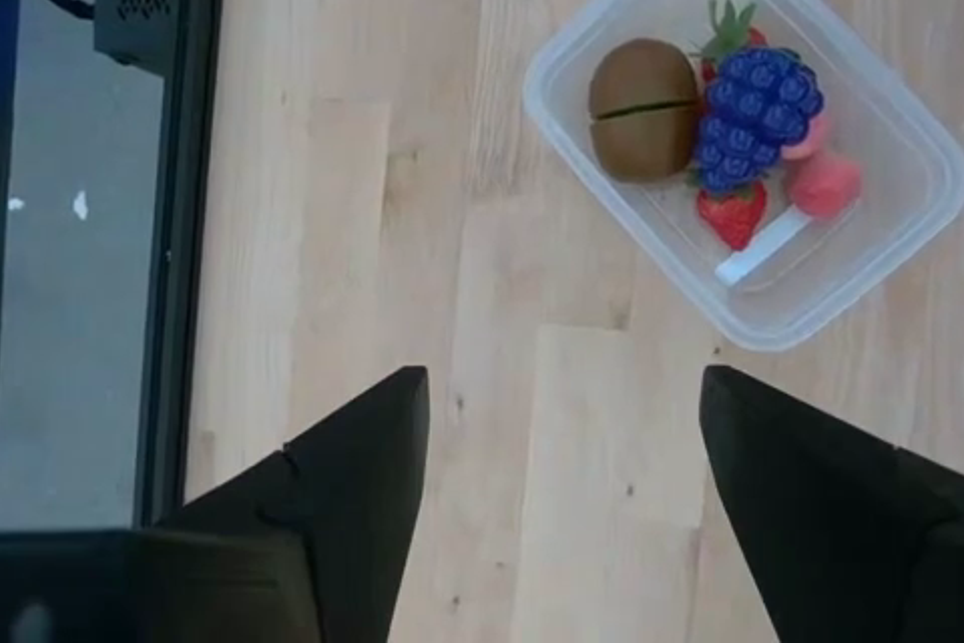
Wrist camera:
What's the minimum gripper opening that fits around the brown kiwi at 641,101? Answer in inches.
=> 1.9 in or so.
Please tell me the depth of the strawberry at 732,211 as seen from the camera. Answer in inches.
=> Around 11.7 in.
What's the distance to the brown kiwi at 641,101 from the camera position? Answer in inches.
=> Maybe 11.5 in.
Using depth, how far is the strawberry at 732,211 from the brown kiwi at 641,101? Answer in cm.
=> That's roughly 6.5 cm.
